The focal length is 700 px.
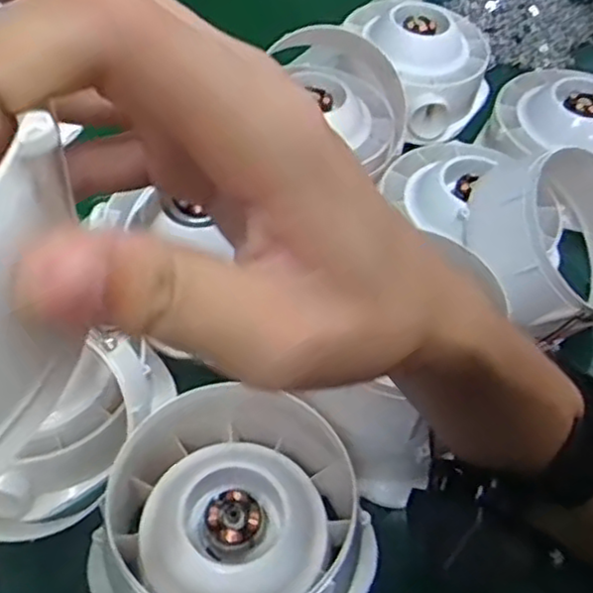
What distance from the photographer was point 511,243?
17.19 inches

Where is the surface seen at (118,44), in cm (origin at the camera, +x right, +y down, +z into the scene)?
(-2.9, -4.1, 11.3)

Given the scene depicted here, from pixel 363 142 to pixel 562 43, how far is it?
0.299m

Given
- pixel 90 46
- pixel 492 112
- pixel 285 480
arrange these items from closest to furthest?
pixel 90 46 < pixel 285 480 < pixel 492 112

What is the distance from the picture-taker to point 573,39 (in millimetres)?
712

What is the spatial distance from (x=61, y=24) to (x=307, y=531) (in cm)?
28.9

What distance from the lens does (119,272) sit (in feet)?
0.399

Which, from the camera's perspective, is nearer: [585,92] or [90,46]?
[90,46]

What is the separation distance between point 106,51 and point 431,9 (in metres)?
0.563

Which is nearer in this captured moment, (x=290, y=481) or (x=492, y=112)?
(x=290, y=481)

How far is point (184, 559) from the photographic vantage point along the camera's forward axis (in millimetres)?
328

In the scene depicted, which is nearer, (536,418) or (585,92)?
(536,418)

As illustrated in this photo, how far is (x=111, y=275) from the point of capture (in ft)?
0.395

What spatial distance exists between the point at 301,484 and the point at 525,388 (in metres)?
0.165

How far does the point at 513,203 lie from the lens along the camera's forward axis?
0.435 metres

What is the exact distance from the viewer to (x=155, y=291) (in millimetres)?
127

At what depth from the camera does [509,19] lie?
0.713m

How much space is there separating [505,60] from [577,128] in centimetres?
17.2

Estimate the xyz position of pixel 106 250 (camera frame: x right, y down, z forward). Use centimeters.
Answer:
(-3.2, -0.8, 11.9)

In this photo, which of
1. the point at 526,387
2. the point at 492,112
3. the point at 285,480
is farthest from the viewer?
the point at 492,112

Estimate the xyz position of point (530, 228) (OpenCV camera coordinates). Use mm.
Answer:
(142, -41, 426)

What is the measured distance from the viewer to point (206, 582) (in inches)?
12.80

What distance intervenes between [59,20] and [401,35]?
521 mm
